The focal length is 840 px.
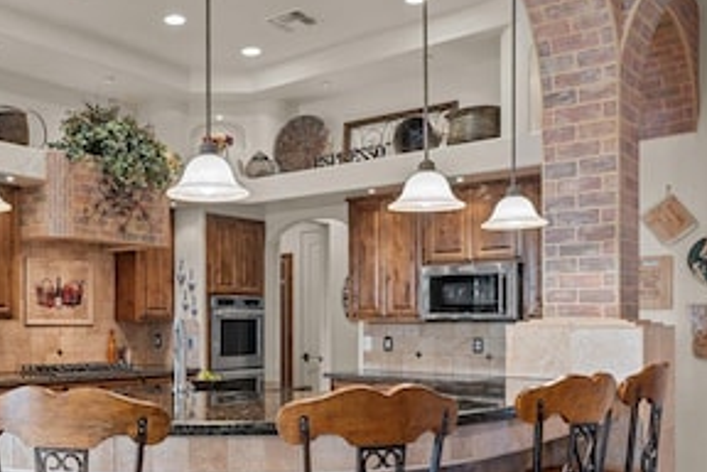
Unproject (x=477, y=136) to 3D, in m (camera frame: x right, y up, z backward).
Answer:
(0.78, 0.64, -5.97)

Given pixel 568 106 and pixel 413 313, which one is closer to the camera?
pixel 568 106

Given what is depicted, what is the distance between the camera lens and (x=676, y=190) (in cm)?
534

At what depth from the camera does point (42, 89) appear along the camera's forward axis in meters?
6.66

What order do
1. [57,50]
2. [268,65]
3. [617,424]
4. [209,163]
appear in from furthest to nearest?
1. [268,65]
2. [57,50]
3. [617,424]
4. [209,163]

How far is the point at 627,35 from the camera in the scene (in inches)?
150

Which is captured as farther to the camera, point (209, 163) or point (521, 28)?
point (521, 28)

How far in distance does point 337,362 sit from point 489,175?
403 centimetres

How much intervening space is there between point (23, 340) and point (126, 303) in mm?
1009

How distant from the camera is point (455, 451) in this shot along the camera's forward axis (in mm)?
2461

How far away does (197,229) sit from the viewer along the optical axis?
273 inches

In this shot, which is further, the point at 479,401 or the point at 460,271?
the point at 460,271

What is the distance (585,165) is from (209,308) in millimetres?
3839

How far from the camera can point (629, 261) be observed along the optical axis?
3782mm

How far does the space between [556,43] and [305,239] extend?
6240 mm

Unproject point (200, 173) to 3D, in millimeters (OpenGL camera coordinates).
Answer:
(-507, 205, -2738)

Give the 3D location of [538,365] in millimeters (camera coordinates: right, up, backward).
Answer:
(774, -567, -3785)

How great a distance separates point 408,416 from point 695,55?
4.08m

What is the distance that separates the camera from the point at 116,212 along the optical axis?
6.14 meters

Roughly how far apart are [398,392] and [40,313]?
5078 millimetres

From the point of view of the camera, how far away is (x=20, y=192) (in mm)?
5831

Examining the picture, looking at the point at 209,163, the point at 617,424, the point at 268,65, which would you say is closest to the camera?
the point at 209,163

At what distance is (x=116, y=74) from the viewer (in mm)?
6484
